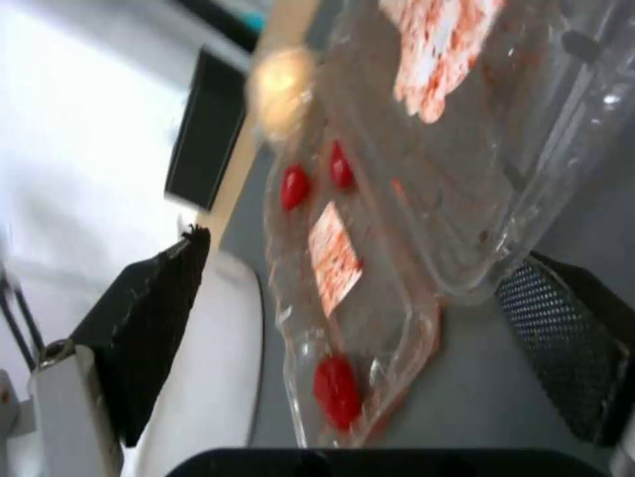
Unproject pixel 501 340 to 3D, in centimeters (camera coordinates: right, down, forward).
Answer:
(6.7, 2.9, 11.7)

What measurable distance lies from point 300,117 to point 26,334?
3.367 ft

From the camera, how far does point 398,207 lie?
0.561ft

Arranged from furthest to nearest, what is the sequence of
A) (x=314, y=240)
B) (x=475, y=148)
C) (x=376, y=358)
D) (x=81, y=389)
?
(x=314, y=240) → (x=376, y=358) → (x=475, y=148) → (x=81, y=389)

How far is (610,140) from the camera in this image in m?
0.10

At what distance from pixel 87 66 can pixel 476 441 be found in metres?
0.74

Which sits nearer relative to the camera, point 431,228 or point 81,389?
point 81,389

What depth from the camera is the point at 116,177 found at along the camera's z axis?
71.5 centimetres

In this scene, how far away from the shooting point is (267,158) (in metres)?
0.40

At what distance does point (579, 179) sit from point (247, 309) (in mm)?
251

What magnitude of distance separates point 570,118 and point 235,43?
0.75 metres

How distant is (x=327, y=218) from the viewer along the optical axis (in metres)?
0.23

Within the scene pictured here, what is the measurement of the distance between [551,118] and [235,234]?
0.39 meters

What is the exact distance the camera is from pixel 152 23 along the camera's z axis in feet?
2.50

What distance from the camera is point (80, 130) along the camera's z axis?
0.65m

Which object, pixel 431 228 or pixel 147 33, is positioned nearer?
pixel 431 228

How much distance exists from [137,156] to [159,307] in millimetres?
721

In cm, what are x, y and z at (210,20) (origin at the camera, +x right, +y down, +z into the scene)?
(-24.3, -36.2, 71.3)

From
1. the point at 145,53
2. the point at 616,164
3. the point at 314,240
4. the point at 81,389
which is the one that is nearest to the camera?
the point at 81,389

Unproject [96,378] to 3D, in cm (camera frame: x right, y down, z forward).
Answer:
(-4.9, 2.3, 7.0)

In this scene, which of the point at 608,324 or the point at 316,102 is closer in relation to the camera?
the point at 608,324

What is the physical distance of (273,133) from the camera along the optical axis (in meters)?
0.31

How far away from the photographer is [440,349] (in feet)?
0.45
